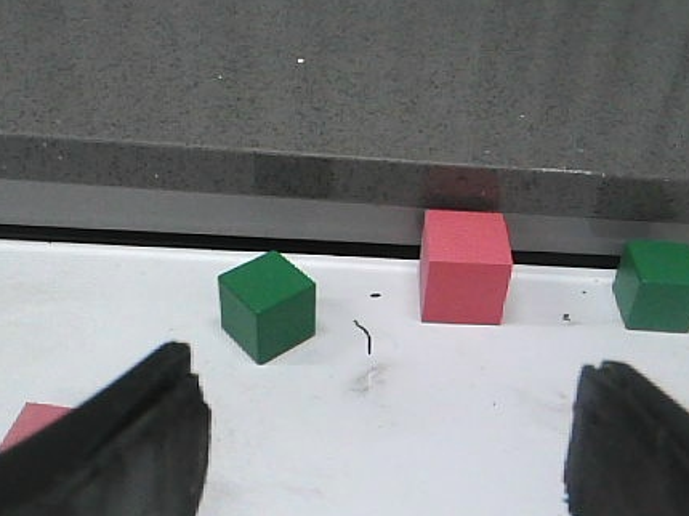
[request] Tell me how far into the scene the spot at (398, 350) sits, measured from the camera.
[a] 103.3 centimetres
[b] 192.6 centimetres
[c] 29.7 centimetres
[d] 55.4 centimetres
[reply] [d]
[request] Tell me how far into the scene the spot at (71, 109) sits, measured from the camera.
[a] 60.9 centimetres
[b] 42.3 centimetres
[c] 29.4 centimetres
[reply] [a]
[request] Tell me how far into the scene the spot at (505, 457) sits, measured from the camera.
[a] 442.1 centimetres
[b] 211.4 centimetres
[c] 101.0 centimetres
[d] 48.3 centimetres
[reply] [d]
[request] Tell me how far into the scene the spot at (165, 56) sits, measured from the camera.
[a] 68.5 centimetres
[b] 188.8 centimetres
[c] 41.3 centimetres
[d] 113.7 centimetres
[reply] [a]
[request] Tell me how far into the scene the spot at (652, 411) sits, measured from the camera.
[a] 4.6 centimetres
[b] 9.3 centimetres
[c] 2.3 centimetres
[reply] [b]
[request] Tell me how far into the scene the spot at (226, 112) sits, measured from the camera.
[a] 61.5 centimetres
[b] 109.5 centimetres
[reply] [a]
